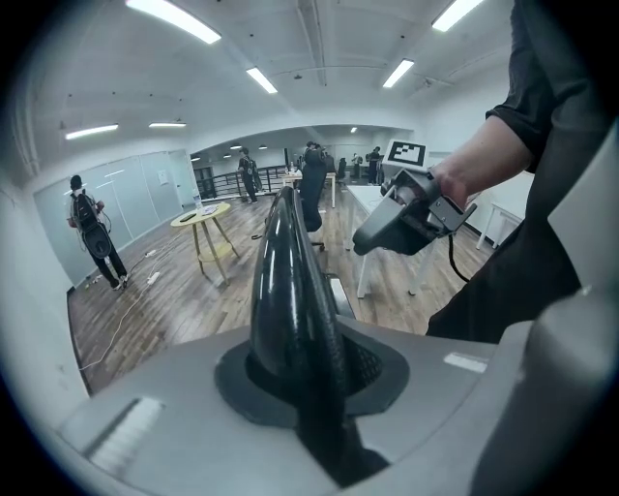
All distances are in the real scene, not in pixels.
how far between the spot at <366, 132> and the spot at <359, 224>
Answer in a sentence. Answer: A string stretched from the spot at <366, 132> to the spot at <359, 224> would measure 12.5 ft.
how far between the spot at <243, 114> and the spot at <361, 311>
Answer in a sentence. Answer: A string stretched from the spot at <243, 114> to the spot at <361, 311> would measure 17.8 ft.
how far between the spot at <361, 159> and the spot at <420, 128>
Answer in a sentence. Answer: A string stretched from the spot at <361, 159> to the spot at <420, 128> would measure 7.0 ft.
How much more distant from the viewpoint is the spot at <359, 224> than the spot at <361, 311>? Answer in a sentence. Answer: The depth of the spot at <359, 224> minus the depth of the spot at <361, 311> comes out to 4.5 ft.
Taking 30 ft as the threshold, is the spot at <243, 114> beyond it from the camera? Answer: No
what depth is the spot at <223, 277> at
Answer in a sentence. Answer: The z-distance from the camera to the spot at <223, 277> is 4.2 ft.
